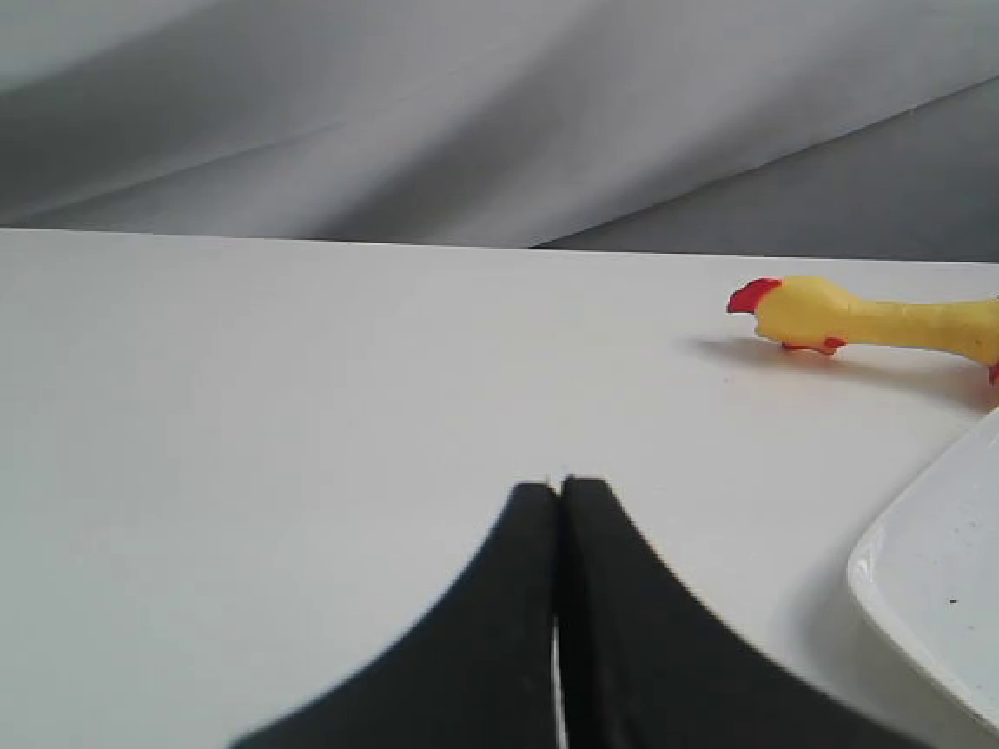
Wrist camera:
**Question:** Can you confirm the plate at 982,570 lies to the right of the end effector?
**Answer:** yes

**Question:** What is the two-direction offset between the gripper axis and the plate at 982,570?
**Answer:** The gripper should go 18.9 cm to the right and 15.5 cm down.

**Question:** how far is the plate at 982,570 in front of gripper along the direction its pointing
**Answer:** About 22.3 cm along the axis.

